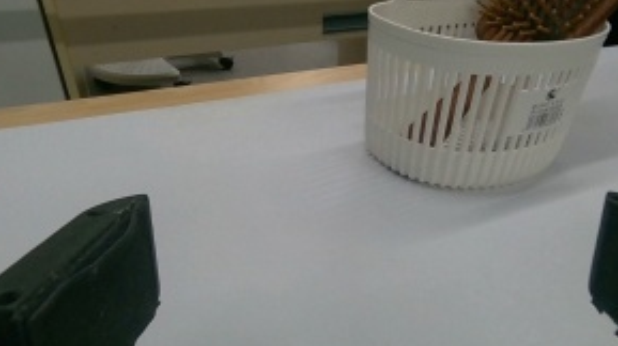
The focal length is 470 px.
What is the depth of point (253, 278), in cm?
23.6
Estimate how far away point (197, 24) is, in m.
1.395
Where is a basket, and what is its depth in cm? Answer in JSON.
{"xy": [471, 99], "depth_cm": 27.1}
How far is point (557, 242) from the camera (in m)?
0.269
